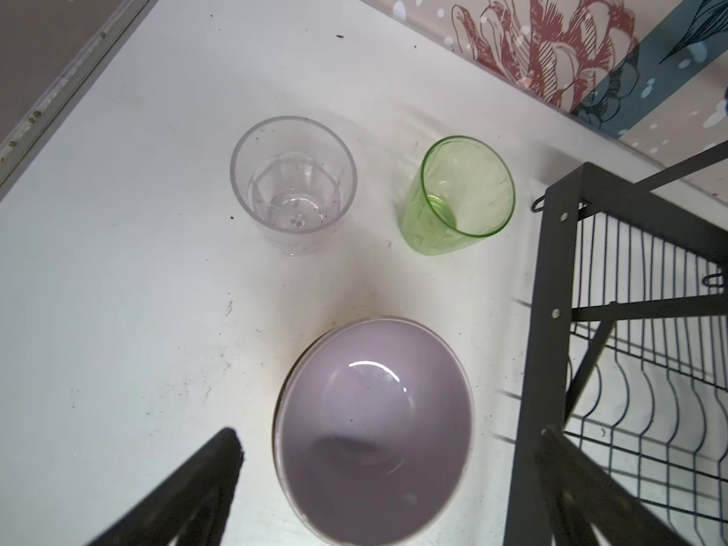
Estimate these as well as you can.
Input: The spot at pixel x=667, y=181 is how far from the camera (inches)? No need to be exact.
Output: About 8 inches.
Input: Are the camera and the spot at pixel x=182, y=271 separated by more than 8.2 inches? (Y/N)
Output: Y.
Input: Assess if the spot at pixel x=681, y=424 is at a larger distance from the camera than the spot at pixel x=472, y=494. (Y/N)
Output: Y.
